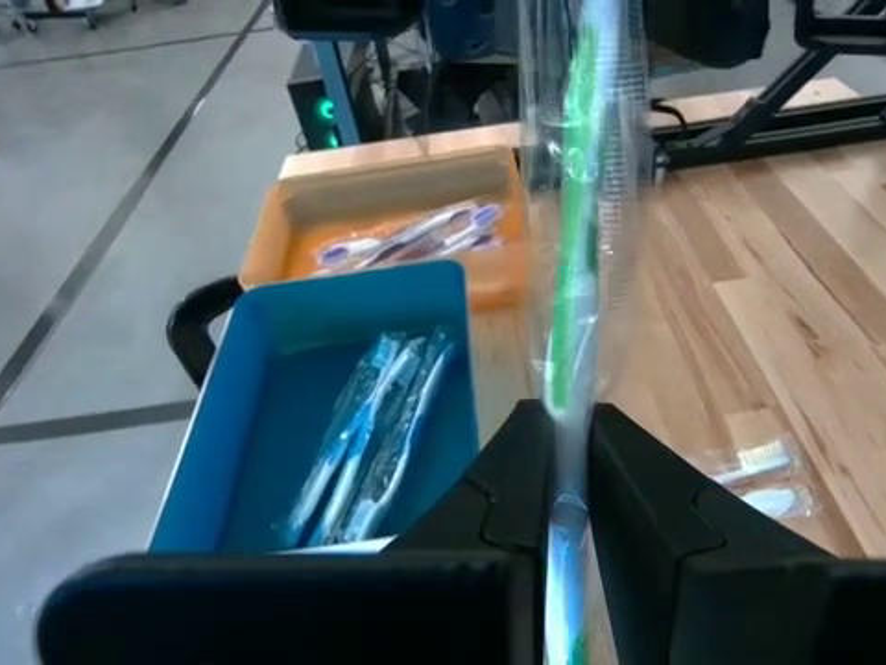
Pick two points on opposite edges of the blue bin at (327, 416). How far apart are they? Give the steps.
Physical size ≈ 19.6 cm
Edge pixels: (190, 423), (472, 395)
Apparent size = √((472 - 190)² + (423 - 395)²) = 283 px
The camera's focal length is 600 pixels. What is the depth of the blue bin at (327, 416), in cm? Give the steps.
Distance from the camera = focal length × physical size / apparent size = 600 × 19.6 / 283 = 41.6 cm
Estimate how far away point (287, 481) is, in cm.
42.0
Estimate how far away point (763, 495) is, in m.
0.37
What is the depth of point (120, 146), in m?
3.04
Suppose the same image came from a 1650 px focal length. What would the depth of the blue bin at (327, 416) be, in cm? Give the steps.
Distance from the camera = focal length × physical size / apparent size = 1650 × 19.6 / 283 = 114.3 cm
